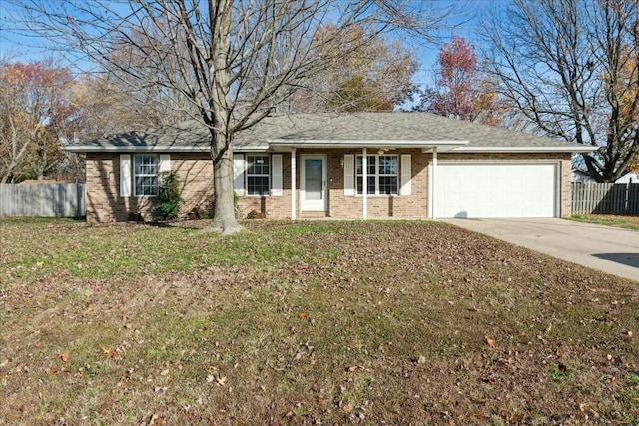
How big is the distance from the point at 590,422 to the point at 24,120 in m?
29.2

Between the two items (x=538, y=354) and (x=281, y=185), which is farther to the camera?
(x=281, y=185)

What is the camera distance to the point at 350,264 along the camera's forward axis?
6.83 m

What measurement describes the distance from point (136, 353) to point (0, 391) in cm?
97

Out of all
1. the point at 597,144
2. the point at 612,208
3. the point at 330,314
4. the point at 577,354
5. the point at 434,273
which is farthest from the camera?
the point at 597,144

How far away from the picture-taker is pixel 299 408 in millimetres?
2924

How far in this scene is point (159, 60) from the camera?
8859mm

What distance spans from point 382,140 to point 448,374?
431 inches

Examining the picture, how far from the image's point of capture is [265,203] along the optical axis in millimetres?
14805

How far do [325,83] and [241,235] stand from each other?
14.0 ft

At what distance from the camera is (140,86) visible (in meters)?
8.38

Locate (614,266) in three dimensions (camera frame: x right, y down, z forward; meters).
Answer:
(4.72, 0.86, 6.85)

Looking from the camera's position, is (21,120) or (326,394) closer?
(326,394)

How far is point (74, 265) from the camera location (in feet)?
22.0

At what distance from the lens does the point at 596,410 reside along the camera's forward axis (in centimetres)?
285

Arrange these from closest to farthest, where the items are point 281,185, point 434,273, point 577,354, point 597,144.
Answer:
point 577,354, point 434,273, point 281,185, point 597,144

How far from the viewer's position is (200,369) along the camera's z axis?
11.4 feet

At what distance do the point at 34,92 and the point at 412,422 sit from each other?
29463mm

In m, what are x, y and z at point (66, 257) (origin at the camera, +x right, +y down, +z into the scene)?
(-4.31, 0.76, 7.29)

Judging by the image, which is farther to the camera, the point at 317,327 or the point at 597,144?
the point at 597,144

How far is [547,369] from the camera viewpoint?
3.43m

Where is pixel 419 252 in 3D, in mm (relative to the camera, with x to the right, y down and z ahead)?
(1821, 725, 7777)

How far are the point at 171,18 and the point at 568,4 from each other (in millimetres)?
20262
